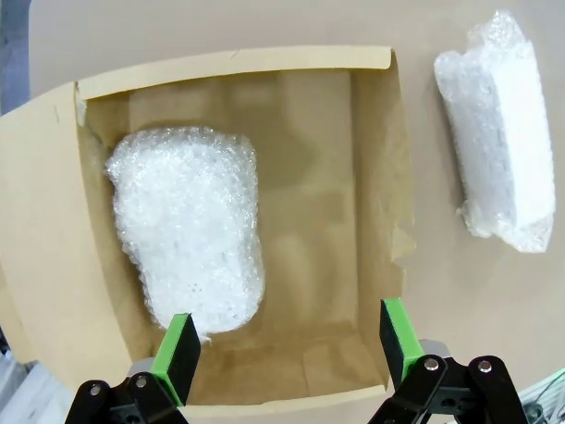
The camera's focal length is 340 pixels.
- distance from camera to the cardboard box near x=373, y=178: 9.2 inches
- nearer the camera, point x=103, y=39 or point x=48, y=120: Point x=48, y=120
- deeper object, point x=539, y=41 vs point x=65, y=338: Point x=539, y=41
